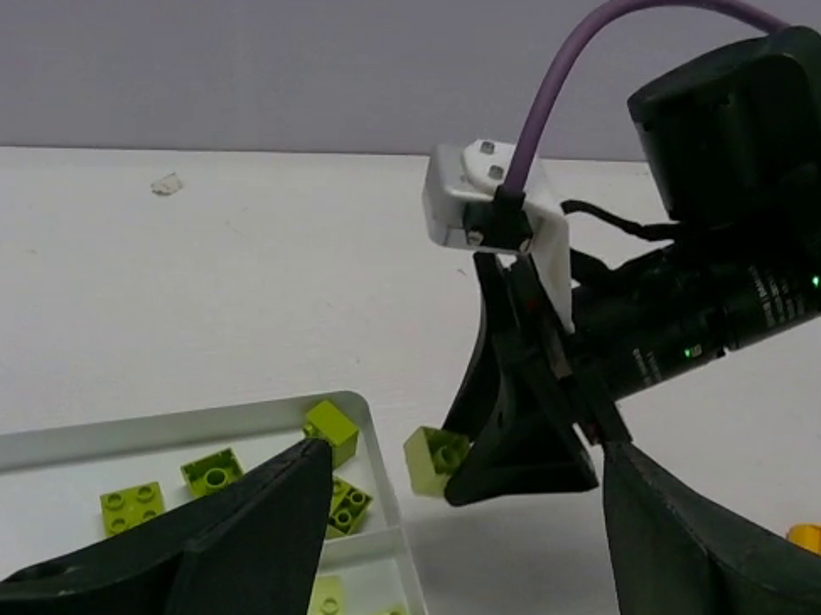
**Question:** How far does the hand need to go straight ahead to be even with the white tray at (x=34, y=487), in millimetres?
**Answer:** 116 millimetres along the approach axis.

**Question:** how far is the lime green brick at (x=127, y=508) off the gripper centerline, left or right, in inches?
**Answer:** 8.0 inches to the left, more or less.

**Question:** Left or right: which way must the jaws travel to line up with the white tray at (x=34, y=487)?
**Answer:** The answer is left.

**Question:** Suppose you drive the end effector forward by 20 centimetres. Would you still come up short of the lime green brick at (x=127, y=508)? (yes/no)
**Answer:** No

